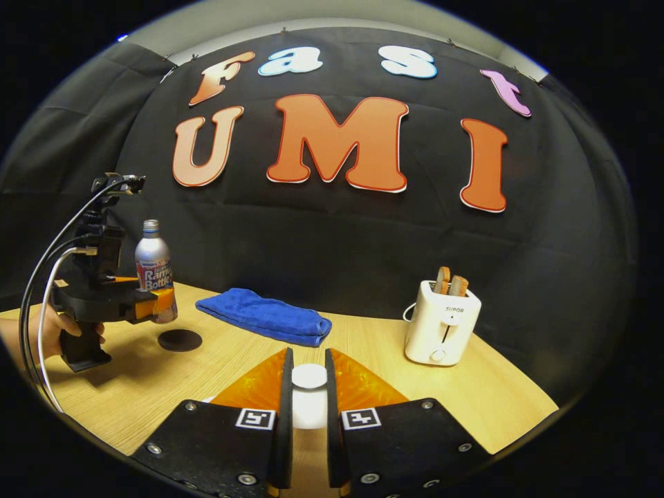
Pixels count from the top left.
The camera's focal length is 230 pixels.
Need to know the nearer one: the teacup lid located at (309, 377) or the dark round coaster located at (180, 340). teacup lid
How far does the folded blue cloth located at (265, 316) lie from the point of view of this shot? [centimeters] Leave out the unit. 48.0
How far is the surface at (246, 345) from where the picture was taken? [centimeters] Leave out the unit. 38.2
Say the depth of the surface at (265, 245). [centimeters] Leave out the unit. 57.6
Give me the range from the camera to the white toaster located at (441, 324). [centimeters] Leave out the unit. 32.8
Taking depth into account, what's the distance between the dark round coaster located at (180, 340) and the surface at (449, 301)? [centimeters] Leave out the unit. 50.9
